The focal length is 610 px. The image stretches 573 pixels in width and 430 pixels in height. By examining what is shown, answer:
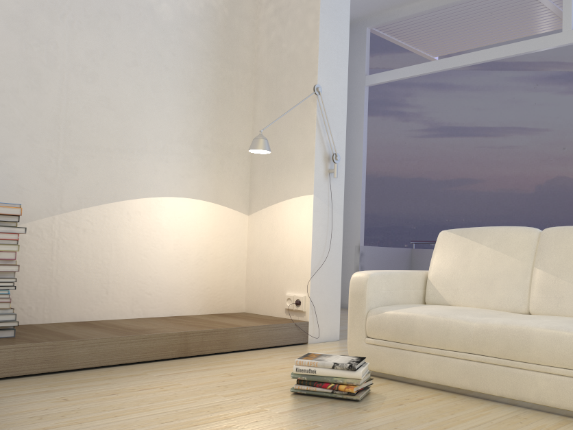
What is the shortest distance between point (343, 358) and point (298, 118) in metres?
2.23

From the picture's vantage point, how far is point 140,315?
4227mm

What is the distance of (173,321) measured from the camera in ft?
13.5

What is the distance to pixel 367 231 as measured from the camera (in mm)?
10730

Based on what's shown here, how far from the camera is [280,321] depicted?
14.1 feet

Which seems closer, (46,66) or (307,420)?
(307,420)

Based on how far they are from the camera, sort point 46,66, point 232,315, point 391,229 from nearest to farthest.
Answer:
point 46,66 < point 232,315 < point 391,229

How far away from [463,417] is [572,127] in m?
9.39

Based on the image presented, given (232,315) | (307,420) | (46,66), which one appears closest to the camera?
(307,420)

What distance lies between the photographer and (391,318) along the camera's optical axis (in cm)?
322

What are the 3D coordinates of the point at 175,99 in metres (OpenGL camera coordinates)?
(-0.82, 0.84, -4.46)

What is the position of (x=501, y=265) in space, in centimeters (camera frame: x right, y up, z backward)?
(121, -29, -342)

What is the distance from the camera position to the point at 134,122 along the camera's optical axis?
13.9 feet

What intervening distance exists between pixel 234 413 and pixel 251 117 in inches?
118

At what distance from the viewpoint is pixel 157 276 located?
433 centimetres

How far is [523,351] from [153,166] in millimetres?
2747

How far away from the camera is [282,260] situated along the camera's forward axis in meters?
4.64

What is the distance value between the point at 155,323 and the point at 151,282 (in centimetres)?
41

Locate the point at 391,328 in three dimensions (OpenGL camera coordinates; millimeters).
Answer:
(553, -598, -3207)

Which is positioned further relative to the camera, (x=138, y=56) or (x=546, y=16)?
(x=546, y=16)

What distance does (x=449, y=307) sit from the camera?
10.8ft

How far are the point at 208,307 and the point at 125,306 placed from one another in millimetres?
705

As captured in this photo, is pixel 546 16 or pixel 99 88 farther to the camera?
pixel 546 16
